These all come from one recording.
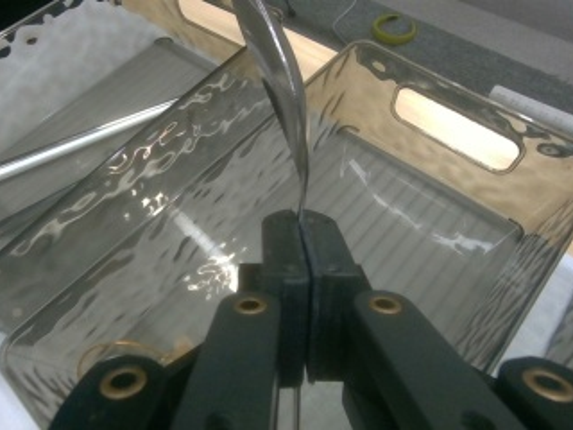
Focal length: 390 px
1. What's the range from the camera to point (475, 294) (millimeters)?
243 mm
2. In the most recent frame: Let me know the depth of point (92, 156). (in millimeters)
294 mm
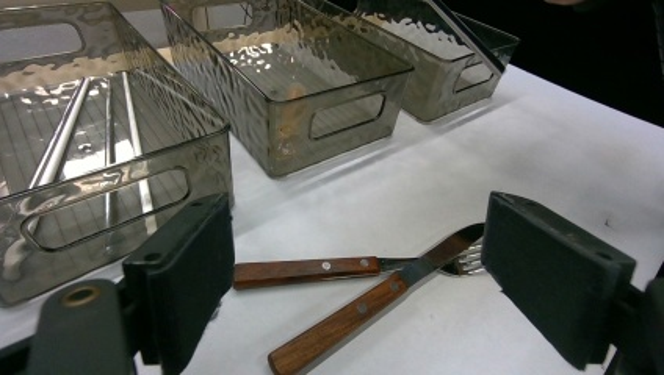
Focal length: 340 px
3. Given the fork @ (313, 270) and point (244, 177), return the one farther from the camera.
point (244, 177)
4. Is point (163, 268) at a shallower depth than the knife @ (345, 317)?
yes
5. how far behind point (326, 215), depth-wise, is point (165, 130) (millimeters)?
47 mm
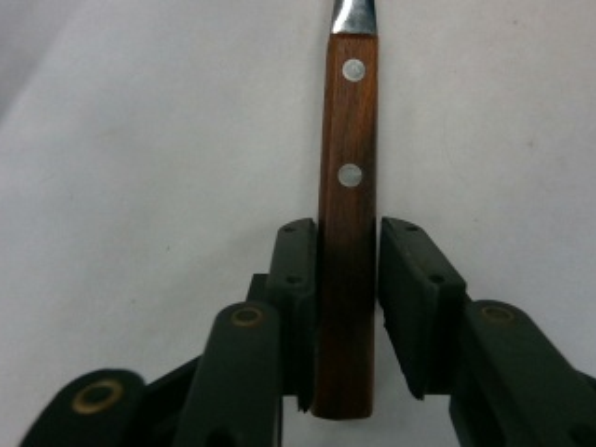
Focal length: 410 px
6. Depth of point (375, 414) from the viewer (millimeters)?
109 mm
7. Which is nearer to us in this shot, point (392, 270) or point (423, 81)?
point (392, 270)
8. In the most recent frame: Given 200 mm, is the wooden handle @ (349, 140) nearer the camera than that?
yes
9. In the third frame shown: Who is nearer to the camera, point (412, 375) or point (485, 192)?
point (412, 375)
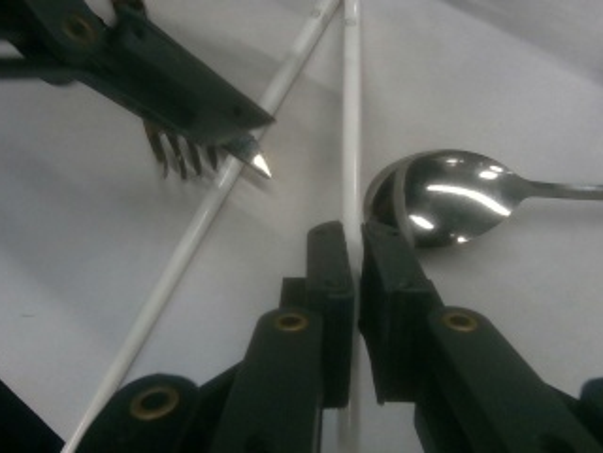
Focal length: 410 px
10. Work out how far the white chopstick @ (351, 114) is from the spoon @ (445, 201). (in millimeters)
56 mm
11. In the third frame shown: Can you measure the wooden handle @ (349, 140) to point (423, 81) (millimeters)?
36 mm
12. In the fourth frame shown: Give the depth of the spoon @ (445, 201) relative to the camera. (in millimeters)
127 mm
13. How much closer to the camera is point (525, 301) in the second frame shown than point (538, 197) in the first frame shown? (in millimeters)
161 mm
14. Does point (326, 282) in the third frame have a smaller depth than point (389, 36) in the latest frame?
yes
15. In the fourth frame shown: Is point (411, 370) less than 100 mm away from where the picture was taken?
yes
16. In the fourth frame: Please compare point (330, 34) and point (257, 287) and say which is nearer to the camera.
point (257, 287)
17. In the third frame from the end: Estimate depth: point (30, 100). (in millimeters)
332 mm
